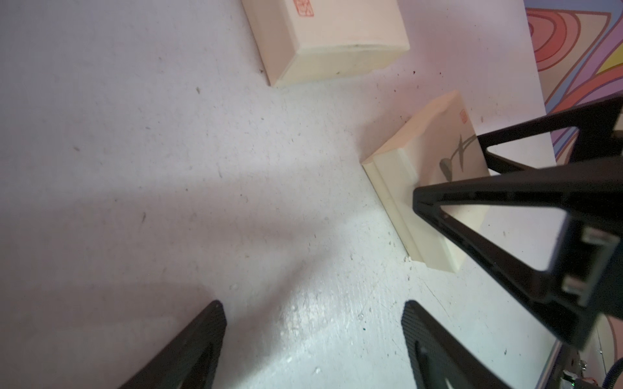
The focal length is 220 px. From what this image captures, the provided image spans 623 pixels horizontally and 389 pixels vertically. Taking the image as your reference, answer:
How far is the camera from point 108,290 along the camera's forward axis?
0.08m

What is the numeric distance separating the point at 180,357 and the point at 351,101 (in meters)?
0.15

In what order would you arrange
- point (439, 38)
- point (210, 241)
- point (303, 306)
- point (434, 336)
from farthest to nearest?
point (439, 38)
point (303, 306)
point (210, 241)
point (434, 336)

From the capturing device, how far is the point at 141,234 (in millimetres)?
86

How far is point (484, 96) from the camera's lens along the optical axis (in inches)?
11.12

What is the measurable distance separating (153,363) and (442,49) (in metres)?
0.32

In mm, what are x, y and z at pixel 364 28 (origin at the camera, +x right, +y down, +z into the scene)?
(27, -80, 114)

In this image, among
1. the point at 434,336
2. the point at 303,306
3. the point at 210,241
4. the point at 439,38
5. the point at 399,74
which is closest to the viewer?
the point at 434,336

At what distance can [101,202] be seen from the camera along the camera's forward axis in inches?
3.19

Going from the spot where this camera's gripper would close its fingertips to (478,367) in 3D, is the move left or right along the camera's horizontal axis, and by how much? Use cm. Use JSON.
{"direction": "right", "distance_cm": 4.6}

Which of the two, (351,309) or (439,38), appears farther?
(439,38)

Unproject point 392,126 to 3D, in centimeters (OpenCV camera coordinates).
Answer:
(6.3, -4.9, 17.4)

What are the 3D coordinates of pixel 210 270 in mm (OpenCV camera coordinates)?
(-46, 33, 98)

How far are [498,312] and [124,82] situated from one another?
1.183 ft

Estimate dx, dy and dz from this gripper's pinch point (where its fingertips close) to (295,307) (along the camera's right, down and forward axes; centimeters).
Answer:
(-0.9, 0.8, 2.2)

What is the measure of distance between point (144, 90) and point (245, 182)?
0.05 metres

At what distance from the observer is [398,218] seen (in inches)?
6.19

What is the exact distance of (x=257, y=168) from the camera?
112 millimetres

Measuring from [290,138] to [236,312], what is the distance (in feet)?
0.28

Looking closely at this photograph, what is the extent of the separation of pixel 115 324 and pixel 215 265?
3.7cm

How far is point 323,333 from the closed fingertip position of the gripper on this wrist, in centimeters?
3.9

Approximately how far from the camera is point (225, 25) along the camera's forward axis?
0.364 ft

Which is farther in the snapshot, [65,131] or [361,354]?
[361,354]

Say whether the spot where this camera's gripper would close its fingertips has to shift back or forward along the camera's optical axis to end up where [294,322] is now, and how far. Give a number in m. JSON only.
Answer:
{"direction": "forward", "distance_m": 0.021}

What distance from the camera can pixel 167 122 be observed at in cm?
9.4

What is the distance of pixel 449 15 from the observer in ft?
0.84
